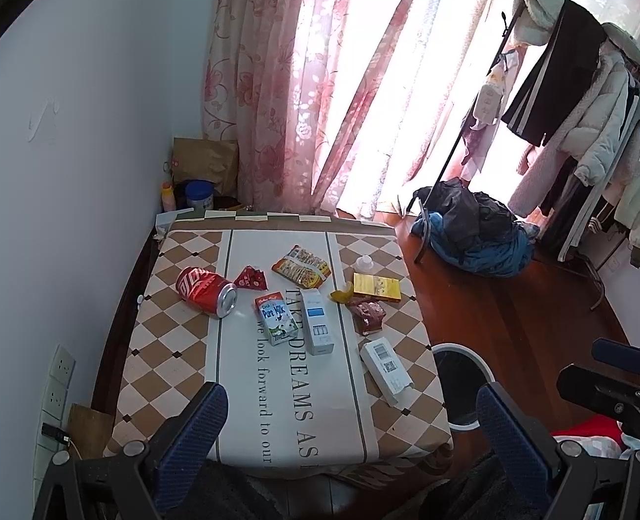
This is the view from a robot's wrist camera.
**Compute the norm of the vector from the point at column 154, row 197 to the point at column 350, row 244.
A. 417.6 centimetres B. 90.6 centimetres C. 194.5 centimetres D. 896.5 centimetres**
B

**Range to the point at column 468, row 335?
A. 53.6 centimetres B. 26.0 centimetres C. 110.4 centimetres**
C

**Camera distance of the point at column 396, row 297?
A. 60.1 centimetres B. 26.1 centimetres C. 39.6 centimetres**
A

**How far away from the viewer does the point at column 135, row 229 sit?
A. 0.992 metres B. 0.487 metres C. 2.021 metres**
A

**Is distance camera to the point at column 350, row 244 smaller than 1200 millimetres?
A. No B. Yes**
B

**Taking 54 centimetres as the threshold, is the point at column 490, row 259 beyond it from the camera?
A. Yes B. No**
A

